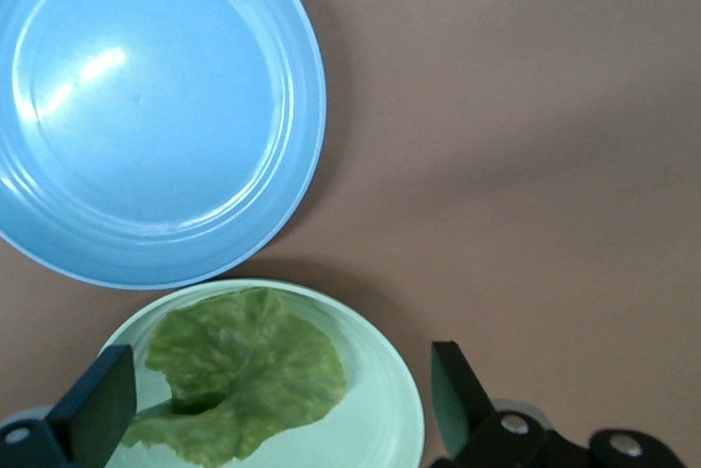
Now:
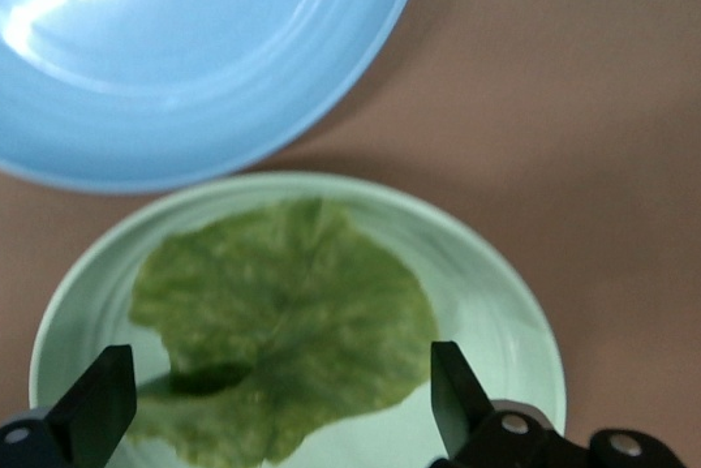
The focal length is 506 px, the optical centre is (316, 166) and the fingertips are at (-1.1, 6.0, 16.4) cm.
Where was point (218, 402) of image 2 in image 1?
[203, 418]
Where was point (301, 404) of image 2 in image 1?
[258, 419]
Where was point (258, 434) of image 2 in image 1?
[229, 439]
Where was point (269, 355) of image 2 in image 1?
[236, 386]
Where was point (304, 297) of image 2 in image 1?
[258, 349]
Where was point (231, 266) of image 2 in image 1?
[211, 329]
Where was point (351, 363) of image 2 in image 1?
[290, 391]
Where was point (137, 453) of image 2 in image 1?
[150, 455]
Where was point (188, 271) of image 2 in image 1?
[183, 333]
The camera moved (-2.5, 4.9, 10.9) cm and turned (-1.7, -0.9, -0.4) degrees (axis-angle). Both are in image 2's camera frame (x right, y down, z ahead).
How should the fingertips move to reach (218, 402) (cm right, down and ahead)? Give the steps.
In image 1: (203, 418)
Lens distortion: small
Without the rotation = (203, 418) rotated by (1.7, 0.9, 0.4) degrees = (211, 398)
Parallax in x = 211 − 218 = -7 px, too small to triangulate
Depth by eye ≈ 18.9 cm
Right of the camera = (x − centre x) × depth ÷ focal length = (218 − 316) × 18.9 ÷ 506 = -3.7 cm
Down from the camera = (y − centre y) × depth ÷ focal length = (402 − 166) × 18.9 ÷ 506 = 8.8 cm
Offset = (right, down, depth) − fingertips = (-3.7, 8.8, 18.9) − (-1.1, 6.0, 16.4) = (-2.6, 2.8, 2.5) cm
Between the fingers? no
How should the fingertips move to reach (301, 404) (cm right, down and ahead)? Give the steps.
In image 1: (258, 419)
Lens distortion: small
Without the rotation = (258, 419) rotated by (1.7, 0.9, 0.4) degrees = (265, 400)
Parallax in x = 265 − 301 = -36 px
Pixels from centre = 265 − 316 = -51 px
Depth = (focal length × move right − pixels from centre × move ahead) ÷ parallax = (506 × (-2.5) − (-51) × 10.9) ÷ (-36) = (-1265 − (-555.9)) ÷ (-36) = -709.1 ÷ (-36) = 19.7 cm
Right of the camera = (x − centre x) × depth ÷ focal length = (301 − 316) × 19.7 ÷ 506 = -0.6 cm
Down from the camera = (y − centre y) × depth ÷ focal length = (404 − 166) × 19.7 ÷ 506 = 9.3 cm
Offset = (right, down, depth) − fingertips = (-0.6, 9.3, 19.7) − (-1.1, 6.0, 16.4) = (0.5, 3.3, 3.3) cm
Between the fingers? no
